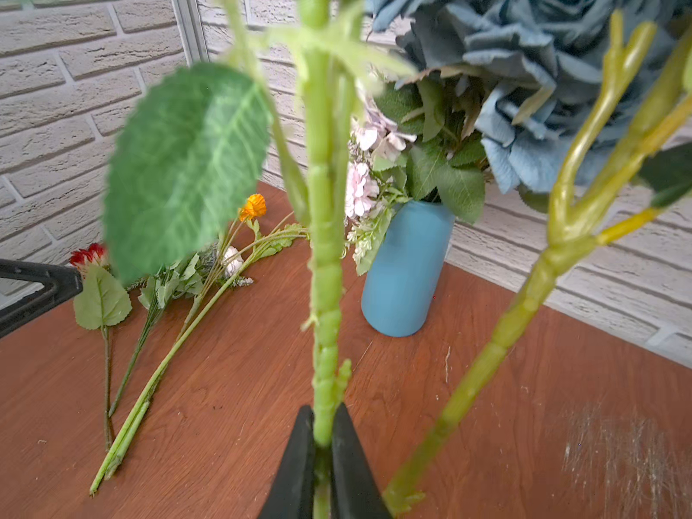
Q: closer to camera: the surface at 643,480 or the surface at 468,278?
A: the surface at 643,480
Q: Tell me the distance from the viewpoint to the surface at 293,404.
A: 366 millimetres
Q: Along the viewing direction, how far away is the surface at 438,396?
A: 387 millimetres
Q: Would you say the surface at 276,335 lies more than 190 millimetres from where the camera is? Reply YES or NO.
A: YES
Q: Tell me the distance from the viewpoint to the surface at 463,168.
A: 231 millimetres
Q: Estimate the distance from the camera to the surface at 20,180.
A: 440 millimetres
